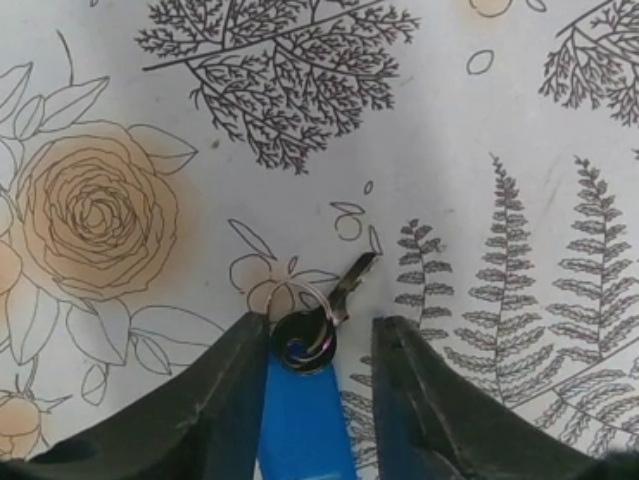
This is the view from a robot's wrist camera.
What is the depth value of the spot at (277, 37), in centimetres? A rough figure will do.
14
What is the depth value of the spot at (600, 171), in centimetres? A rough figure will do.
14
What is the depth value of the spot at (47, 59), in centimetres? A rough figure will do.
15
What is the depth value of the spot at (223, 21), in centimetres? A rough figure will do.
14
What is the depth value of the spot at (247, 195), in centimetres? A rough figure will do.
15
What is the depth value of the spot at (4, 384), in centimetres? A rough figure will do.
16
